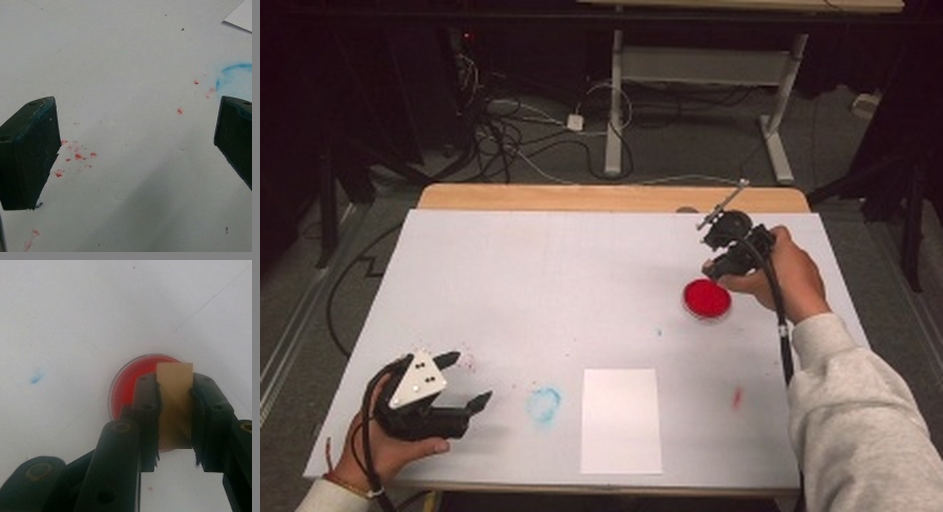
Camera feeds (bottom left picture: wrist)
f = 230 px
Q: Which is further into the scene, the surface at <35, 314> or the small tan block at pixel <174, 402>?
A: the surface at <35, 314>
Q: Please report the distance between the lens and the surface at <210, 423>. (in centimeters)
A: 7.3 cm
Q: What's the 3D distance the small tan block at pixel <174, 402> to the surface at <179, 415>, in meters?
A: 0.006 m
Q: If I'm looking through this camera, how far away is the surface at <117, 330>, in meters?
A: 0.202 m
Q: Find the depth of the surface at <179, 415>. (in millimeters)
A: 93 mm
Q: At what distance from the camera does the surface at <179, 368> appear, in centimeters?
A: 9.4 cm
